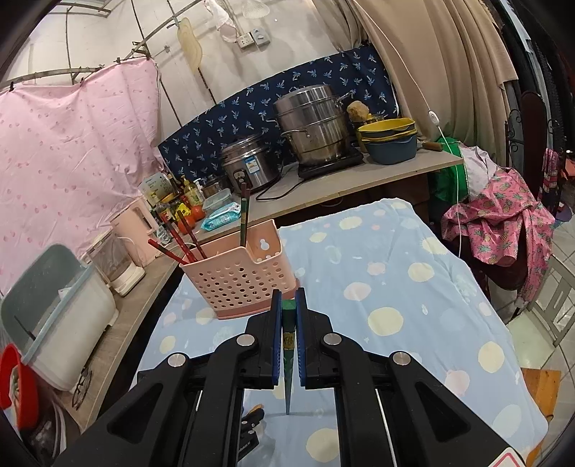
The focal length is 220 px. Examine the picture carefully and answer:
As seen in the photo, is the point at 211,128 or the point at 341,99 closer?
the point at 341,99

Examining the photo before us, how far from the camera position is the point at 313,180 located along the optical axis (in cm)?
88.3

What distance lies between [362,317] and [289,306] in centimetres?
25.4

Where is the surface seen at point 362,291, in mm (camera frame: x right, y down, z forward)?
(126, 86, 361)

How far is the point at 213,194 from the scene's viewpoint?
46.97 inches

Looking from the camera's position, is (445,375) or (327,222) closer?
(445,375)

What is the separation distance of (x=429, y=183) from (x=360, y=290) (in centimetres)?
71.1

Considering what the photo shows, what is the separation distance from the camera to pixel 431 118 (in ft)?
2.05

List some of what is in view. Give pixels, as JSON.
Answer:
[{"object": "green chopstick", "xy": [288, 359]}]

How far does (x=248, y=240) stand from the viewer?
0.41 m

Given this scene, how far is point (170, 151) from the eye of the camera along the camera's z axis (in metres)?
1.21

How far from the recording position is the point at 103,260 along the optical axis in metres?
0.69

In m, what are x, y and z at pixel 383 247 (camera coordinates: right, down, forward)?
(0.196, 0.013, 0.433)

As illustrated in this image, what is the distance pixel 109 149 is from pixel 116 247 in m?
0.58

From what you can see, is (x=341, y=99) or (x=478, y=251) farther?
(x=341, y=99)

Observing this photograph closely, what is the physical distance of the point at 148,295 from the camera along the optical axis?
54.6cm

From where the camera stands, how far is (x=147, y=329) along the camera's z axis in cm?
51.4

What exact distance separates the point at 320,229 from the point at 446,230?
2.004 ft
